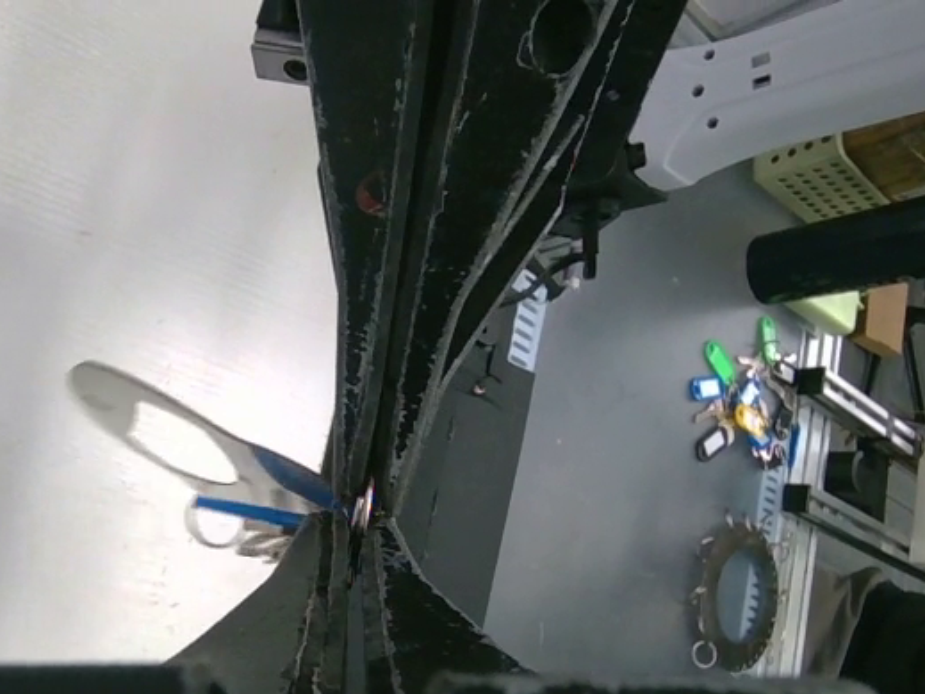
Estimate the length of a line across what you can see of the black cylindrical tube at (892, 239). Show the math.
Physical size ≈ 6.2 cm
Edge pixels: (887, 206), (899, 277)
Size in the image = √((899 − 887)² + (277 − 206)²) = 72 px
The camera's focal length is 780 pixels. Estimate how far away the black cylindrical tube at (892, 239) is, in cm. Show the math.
Depth = focal length × physical size / size in the image = 780 × 6.2 / 72 = 67.2 cm
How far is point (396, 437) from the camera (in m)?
0.130
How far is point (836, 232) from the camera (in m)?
0.705
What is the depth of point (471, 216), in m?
0.113
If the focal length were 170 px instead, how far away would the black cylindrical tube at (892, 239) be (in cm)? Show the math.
Depth = focal length × physical size / size in the image = 170 × 6.2 / 72 = 14.6 cm
